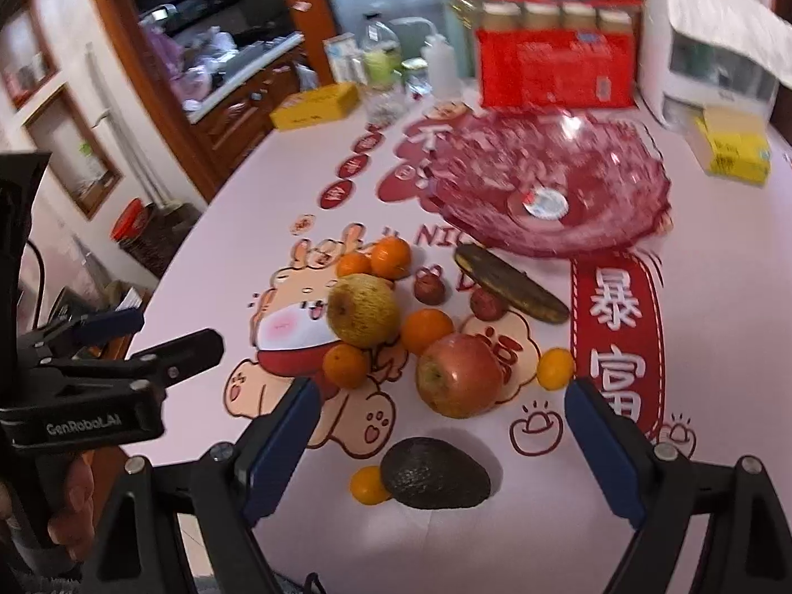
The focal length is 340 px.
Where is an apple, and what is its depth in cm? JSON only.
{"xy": [459, 375], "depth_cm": 24.0}
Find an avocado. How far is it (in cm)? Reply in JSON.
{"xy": [436, 472], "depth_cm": 20.8}
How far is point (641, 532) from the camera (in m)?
0.05
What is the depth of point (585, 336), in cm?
29.5
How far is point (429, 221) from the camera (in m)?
0.41
